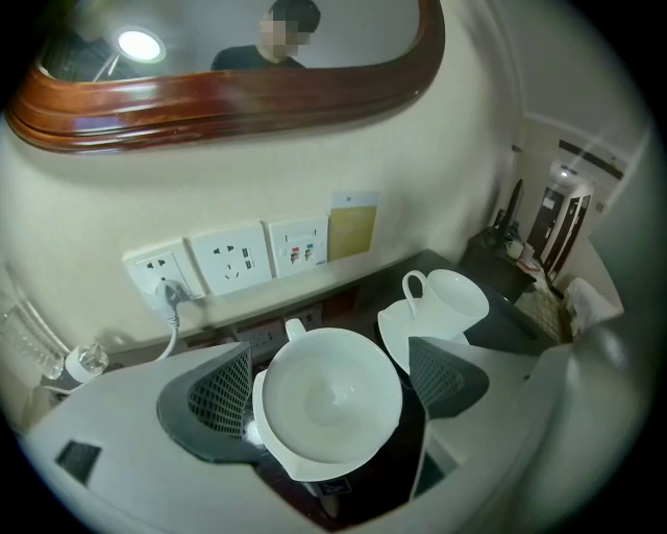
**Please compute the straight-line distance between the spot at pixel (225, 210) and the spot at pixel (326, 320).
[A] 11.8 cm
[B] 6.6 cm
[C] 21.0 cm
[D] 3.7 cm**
C

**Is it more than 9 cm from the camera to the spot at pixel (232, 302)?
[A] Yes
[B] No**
A

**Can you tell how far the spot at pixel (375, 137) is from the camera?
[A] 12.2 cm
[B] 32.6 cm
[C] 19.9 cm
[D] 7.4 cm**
C

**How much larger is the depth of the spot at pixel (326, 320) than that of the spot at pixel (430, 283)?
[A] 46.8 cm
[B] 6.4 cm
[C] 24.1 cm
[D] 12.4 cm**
B

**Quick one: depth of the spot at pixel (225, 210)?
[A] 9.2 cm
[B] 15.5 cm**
B

